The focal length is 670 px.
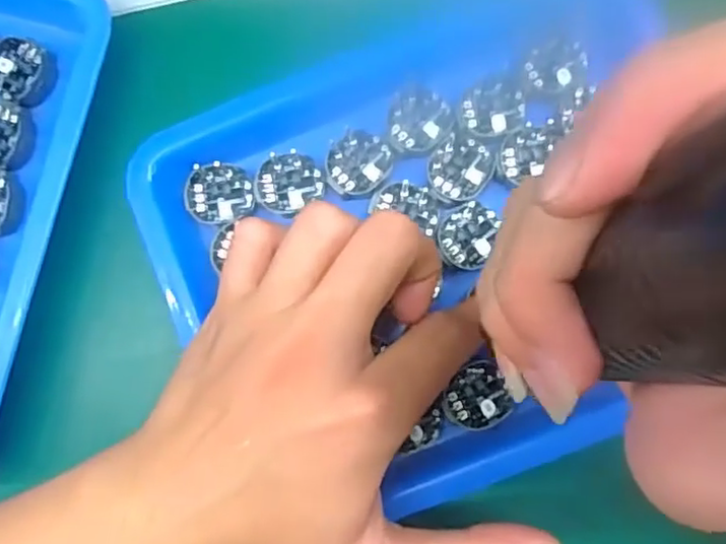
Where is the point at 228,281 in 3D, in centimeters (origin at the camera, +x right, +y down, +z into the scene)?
(-4.6, 0.3, 23.0)

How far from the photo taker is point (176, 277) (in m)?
0.264

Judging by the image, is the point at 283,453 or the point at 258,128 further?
the point at 258,128

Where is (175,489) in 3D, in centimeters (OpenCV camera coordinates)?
(-5.9, 6.9, 21.0)

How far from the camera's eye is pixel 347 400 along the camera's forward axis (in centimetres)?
19.6

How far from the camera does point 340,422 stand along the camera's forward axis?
0.638 feet

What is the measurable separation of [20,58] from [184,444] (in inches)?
7.42

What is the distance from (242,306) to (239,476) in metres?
0.055

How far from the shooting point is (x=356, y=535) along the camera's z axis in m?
0.206

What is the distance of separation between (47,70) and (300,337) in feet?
0.609

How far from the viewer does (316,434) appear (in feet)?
0.639

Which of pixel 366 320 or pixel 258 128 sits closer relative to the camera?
pixel 366 320

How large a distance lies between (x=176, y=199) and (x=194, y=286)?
1.47 inches

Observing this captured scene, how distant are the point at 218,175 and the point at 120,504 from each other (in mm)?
134

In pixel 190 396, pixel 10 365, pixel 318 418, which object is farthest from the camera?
pixel 10 365

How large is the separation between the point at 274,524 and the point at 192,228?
12.8 centimetres

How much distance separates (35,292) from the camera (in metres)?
0.275

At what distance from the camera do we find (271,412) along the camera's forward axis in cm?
20.1

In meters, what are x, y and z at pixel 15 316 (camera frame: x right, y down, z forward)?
(-0.142, 0.018, 0.271)

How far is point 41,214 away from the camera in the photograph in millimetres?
268

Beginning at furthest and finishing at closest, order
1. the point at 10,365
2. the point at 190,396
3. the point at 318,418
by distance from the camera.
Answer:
the point at 10,365, the point at 190,396, the point at 318,418

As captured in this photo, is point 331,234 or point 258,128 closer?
point 331,234

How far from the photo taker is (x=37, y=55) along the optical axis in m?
0.291
